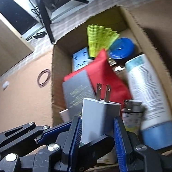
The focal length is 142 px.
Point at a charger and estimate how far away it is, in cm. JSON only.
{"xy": [101, 115], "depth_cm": 12.1}
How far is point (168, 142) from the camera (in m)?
0.139
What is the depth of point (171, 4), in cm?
25.3
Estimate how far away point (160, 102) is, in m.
0.162
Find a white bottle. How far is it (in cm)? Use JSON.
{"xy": [146, 90], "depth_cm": 17.8}
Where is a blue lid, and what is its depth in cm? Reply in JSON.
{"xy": [121, 49], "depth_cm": 24.6}
